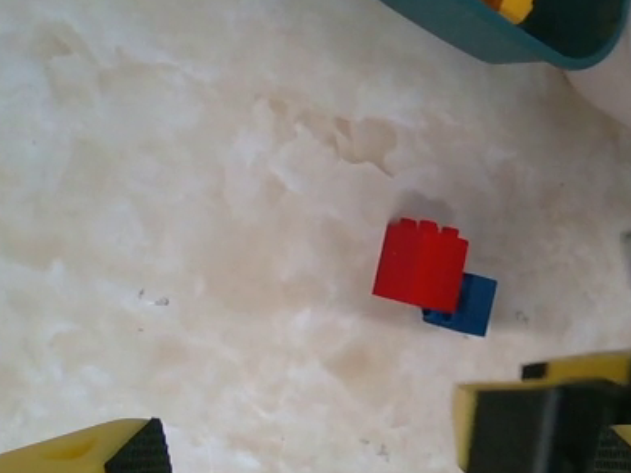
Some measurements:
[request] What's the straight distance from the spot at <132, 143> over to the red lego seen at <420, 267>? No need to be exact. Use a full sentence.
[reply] From the spot at <132, 143> to the red lego seen at <420, 267> it is 14 cm.
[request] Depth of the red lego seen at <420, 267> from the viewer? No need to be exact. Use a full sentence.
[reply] The picture puts the red lego seen at <420, 267> at a depth of 31 cm.
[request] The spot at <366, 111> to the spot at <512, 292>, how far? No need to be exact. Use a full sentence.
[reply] The spot at <366, 111> and the spot at <512, 292> are 16 cm apart.
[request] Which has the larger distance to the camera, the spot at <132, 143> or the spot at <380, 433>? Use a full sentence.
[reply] For the spot at <132, 143> versus the spot at <380, 433>, the deeper object is the spot at <380, 433>.
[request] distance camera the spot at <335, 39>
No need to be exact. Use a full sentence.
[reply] Relative to the camera, the spot at <335, 39> sits at a depth of 31 cm.
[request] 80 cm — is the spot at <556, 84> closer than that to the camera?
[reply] yes
